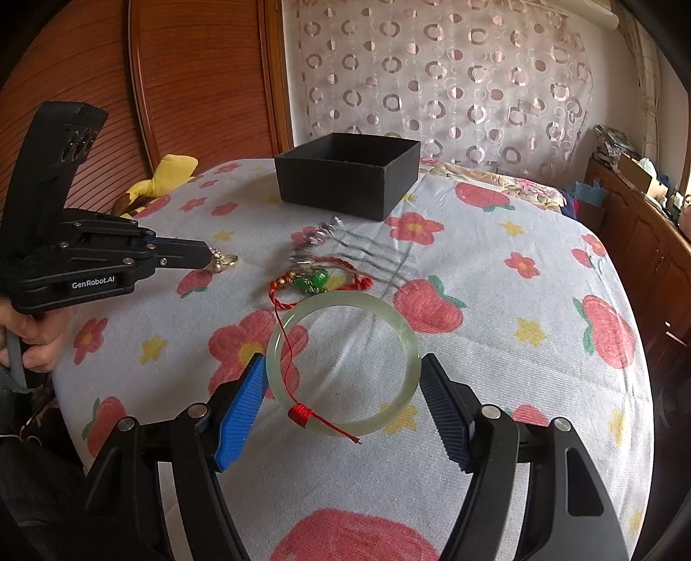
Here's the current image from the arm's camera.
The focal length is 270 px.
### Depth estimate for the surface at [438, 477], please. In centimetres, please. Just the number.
9.4

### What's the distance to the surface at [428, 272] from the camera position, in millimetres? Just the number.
192

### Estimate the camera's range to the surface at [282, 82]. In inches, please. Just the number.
64.8

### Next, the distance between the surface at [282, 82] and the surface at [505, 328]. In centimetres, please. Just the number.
237.7

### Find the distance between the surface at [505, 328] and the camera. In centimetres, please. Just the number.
15.1

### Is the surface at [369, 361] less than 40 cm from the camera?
Yes.

